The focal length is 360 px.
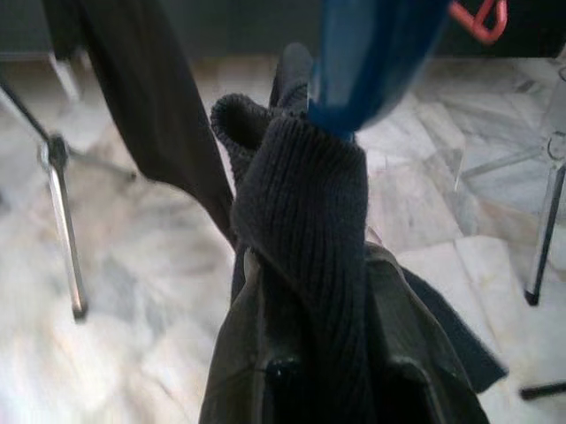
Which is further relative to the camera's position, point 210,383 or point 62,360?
point 62,360

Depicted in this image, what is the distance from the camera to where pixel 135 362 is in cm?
77.0

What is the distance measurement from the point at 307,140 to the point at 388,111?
0.021 m

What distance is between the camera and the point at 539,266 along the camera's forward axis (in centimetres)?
85.6

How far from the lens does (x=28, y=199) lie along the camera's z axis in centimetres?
104.5

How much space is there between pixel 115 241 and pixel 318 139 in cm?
101.2

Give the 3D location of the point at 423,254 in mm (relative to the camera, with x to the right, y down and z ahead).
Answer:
(369, 117, 973)

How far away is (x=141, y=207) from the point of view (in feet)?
3.416

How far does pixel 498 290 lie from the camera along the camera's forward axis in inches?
35.95

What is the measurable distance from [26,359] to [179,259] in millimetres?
378

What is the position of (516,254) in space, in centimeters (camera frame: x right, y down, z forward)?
(62.9, 11.8, 98.3)

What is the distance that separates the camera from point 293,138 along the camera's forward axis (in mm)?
62

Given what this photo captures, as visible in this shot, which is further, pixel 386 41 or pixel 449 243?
pixel 449 243

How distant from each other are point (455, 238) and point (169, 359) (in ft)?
2.643

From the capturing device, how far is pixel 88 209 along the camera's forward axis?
102.9cm

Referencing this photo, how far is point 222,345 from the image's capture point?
0.063 meters
